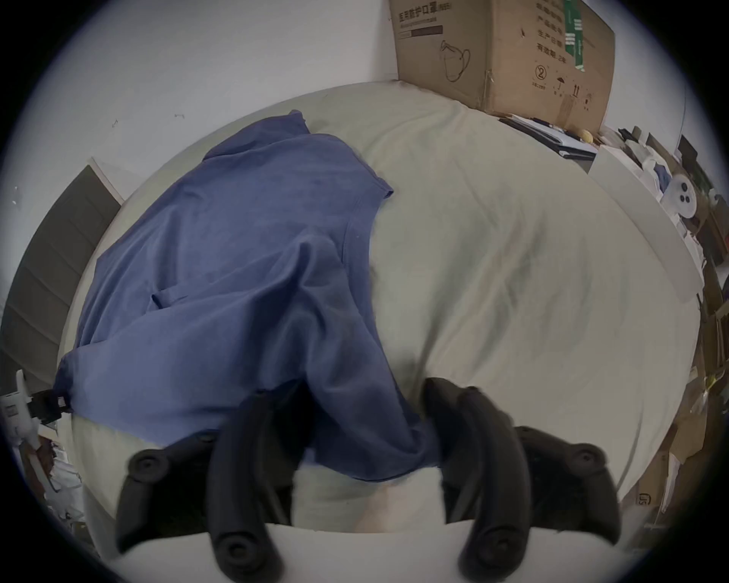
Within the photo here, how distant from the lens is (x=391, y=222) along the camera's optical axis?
0.152 meters

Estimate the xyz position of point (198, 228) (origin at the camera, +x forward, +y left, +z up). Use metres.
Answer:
(0.192, 0.189, 0.072)

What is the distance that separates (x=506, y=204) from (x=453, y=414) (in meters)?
0.171

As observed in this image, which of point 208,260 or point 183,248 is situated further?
point 183,248

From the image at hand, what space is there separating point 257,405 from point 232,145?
32.7 cm

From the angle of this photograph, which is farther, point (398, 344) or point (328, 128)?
point (328, 128)

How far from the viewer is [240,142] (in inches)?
8.85

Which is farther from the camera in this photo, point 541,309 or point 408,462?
point 541,309

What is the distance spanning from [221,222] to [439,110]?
1.337 ft

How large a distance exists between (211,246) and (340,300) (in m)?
0.148

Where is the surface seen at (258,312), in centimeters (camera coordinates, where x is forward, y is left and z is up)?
(11.1, 5.9, -1.1)

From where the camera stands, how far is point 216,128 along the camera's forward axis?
23.58 inches

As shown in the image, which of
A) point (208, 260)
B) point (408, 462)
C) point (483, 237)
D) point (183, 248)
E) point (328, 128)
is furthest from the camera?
point (328, 128)

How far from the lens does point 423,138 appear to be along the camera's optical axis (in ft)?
0.729

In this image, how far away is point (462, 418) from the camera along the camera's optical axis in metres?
0.067

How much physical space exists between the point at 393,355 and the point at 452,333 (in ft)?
0.112

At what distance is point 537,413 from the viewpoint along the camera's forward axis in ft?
0.258

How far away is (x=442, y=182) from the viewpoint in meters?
0.171

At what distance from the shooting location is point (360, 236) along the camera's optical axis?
14.8 centimetres

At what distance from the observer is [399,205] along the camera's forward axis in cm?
16.0

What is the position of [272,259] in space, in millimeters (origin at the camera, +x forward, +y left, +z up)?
(135, 61, 22)

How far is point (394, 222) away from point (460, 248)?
0.051 meters

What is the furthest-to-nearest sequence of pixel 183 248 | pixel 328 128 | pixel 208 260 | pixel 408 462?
1. pixel 328 128
2. pixel 183 248
3. pixel 208 260
4. pixel 408 462
